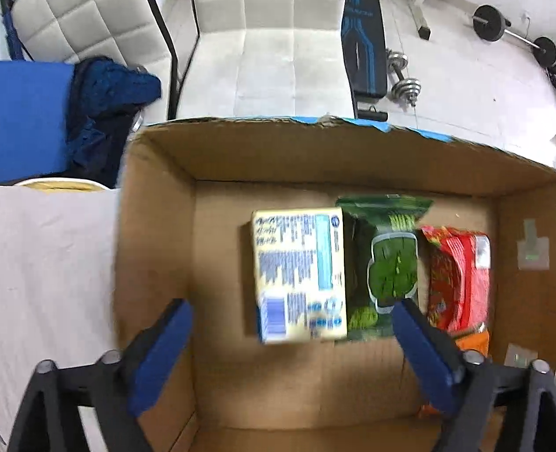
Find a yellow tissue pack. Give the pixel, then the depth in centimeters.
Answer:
(300, 275), 16.8 centimeters

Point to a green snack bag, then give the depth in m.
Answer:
(385, 264), 0.171 m

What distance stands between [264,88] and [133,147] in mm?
500

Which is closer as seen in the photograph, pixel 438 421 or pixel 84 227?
pixel 438 421

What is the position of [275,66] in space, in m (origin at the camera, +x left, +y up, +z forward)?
(0.011, 0.373, 0.554)

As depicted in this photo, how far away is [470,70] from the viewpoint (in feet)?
3.26

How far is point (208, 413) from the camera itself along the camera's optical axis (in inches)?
7.87

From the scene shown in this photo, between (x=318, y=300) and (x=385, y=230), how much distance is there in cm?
6.4

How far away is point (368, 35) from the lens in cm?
84.4

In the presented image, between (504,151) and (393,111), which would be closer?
(504,151)

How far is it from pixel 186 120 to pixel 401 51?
1.32m

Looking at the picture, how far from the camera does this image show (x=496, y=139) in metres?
0.95

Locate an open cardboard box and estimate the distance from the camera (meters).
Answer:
(156, 206), 0.154 meters

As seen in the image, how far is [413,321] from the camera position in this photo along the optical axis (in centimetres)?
8.4

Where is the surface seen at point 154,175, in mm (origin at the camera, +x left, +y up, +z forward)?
(74, 30, 148)

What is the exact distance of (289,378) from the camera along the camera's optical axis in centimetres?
20.6

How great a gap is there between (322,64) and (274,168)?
0.52 metres

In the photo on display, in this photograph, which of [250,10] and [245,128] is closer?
[245,128]

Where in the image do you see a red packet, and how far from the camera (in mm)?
(458, 276), 176 mm

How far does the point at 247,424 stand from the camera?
0.20 meters

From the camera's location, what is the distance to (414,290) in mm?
173

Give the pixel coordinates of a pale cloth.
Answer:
(24, 268)
